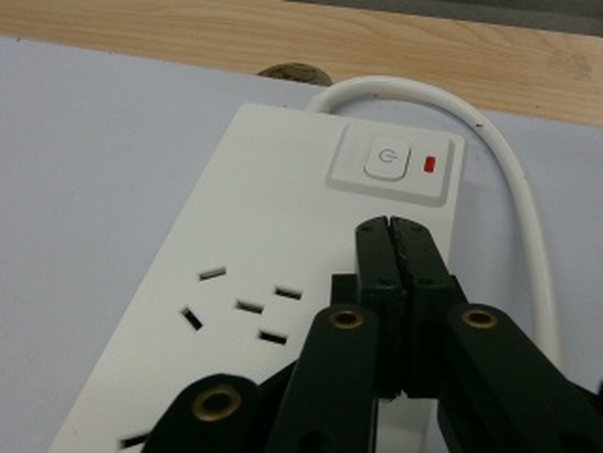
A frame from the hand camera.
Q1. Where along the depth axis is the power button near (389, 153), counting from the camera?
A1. About 14 cm

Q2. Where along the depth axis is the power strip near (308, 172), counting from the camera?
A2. About 14 cm

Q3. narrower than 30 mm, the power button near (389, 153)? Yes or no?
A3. Yes

